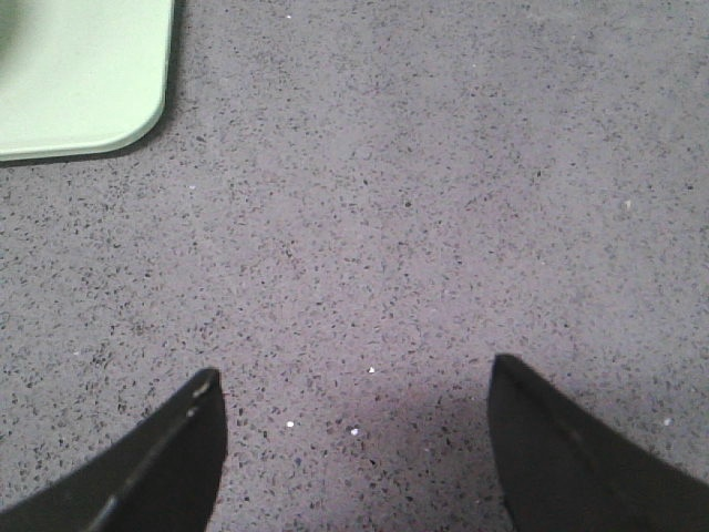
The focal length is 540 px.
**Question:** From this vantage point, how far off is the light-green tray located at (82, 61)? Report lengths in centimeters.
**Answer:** From the look of it, the light-green tray is 34 cm from the camera.

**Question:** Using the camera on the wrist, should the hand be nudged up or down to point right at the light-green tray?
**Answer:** To point right at the light-green tray, the image-frame shift for the gripper is up.

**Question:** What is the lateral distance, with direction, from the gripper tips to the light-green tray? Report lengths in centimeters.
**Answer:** To line the gripper up with the light-green tray, it needs to move 17 cm left.

